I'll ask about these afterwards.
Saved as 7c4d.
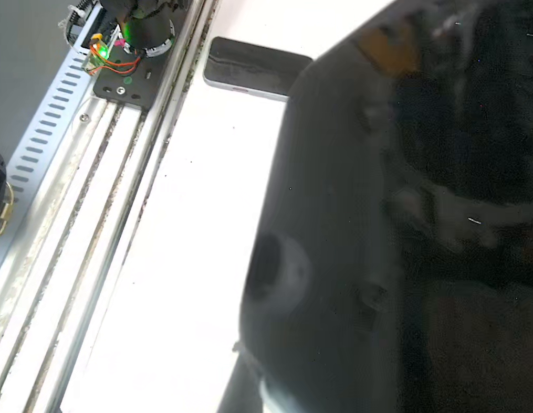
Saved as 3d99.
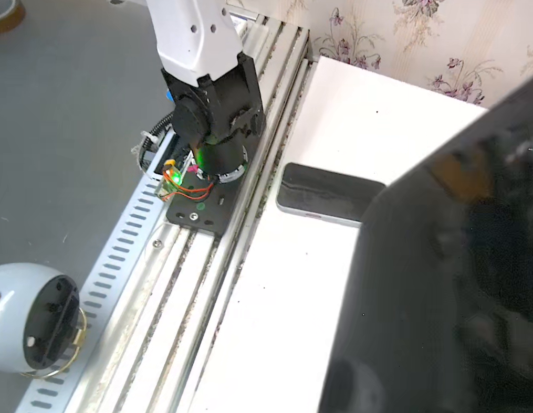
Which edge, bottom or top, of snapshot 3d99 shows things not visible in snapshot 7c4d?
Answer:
top
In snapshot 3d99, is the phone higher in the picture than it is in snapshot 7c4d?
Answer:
no
